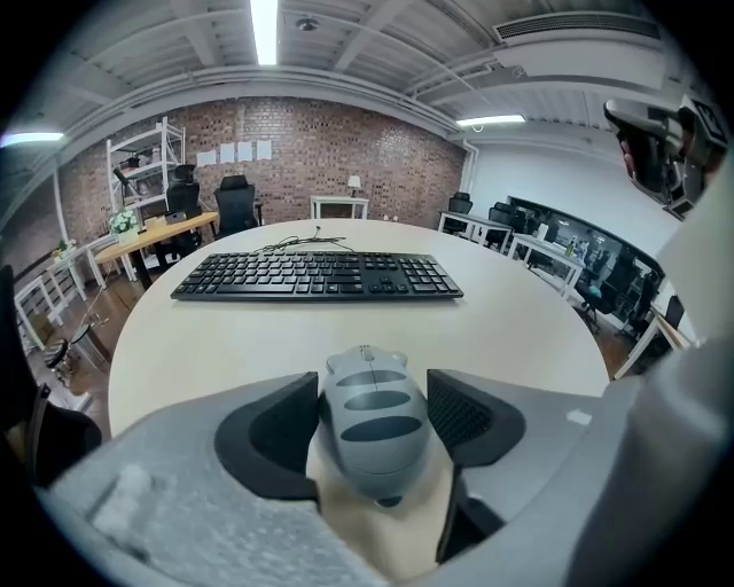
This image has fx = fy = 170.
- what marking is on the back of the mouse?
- it has dark stripes running across its grey body.
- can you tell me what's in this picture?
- a gripper is positioned around a grey computer mouse on a pale round table, with a black keyboard behind it and an office with a brick wall in the background.
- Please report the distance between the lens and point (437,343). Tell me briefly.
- The camera is 18.0 cm from point (437,343).
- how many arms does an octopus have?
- an octopus has eight arms.
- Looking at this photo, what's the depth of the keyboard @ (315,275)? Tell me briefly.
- Its depth is about 24.3 cm.
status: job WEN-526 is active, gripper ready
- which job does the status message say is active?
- the active job is WEN-526.
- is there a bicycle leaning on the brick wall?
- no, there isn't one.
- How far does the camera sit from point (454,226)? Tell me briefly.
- 319.2 cm or so.
